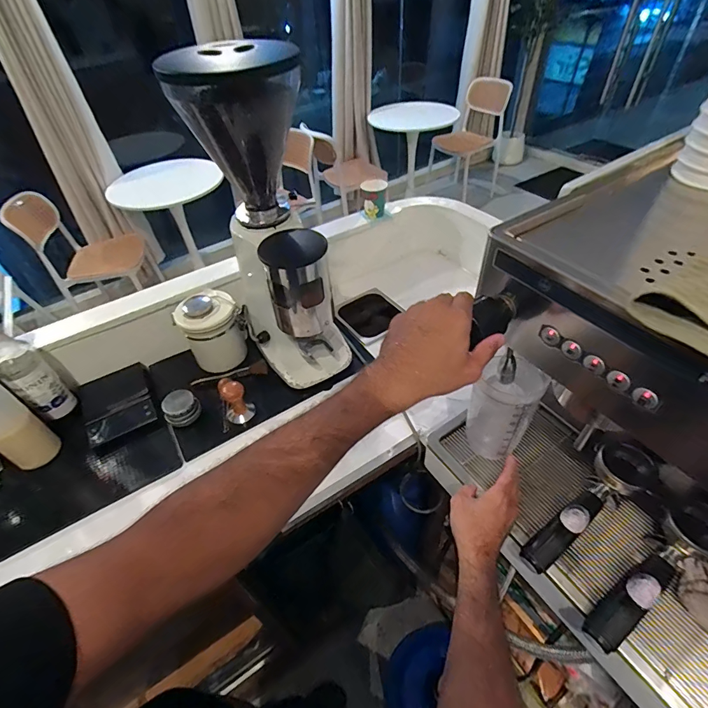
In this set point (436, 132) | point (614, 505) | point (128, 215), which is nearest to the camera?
point (614, 505)

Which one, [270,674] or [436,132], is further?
[436,132]

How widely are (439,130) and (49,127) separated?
2130mm

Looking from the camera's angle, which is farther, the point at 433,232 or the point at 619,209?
the point at 433,232

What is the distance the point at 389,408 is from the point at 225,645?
860 millimetres

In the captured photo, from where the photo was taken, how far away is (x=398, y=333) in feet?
1.219

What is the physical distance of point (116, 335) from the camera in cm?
80.9

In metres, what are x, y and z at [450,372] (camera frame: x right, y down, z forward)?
(0.086, 0.017, 0.355)

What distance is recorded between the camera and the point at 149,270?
2093 mm

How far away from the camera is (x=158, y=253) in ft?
7.109

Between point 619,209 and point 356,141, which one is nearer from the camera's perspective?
point 619,209

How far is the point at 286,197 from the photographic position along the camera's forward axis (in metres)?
0.770

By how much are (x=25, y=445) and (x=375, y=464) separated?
0.623 m

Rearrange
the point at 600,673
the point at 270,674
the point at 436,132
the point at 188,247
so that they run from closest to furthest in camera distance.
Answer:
the point at 600,673, the point at 270,674, the point at 188,247, the point at 436,132

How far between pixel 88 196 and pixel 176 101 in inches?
73.32

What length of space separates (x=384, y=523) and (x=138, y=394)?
0.663 meters

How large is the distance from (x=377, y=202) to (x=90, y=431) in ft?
2.667

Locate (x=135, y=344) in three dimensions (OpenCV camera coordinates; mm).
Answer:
(-460, -21, 841)

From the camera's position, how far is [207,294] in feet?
2.770

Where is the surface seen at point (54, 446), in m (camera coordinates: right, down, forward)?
(-0.558, 0.172, 0.745)

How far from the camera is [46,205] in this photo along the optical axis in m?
1.540

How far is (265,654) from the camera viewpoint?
1093mm

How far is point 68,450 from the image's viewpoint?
29.66 inches
